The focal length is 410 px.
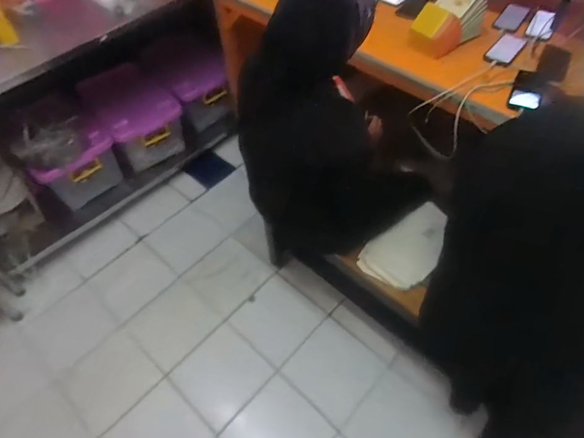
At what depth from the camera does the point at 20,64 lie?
140.5 cm

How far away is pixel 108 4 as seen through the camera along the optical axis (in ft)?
5.07

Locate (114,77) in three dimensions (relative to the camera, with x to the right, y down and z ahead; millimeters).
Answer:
(-776, -619, 1763)

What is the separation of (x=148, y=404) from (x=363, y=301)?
0.92 metres

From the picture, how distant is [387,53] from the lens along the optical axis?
1.40 m

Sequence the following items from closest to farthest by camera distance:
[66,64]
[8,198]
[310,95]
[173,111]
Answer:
[310,95], [66,64], [8,198], [173,111]

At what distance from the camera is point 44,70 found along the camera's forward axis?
1.51 m

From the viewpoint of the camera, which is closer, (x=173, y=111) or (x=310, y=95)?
(x=310, y=95)

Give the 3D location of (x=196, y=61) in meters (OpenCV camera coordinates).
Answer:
(-0.458, -0.757, 1.938)

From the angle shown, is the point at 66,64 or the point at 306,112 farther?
the point at 66,64

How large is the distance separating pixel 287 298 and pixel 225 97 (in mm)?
1107

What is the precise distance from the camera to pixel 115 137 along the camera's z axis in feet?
6.06

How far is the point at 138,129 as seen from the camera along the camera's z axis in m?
1.92

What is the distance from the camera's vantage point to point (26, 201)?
5.750 feet

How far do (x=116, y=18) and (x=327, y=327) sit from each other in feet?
4.89

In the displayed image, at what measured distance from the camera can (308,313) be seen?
5.526 ft

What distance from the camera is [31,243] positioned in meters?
1.76

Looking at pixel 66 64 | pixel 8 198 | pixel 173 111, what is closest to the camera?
pixel 66 64

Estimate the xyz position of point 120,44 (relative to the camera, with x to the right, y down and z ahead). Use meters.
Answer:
(-0.711, -0.721, 1.668)

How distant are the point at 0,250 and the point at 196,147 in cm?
99.1

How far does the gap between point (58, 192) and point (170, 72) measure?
0.74 meters

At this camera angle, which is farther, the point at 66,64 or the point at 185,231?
the point at 185,231

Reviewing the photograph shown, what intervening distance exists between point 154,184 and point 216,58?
2.286 feet
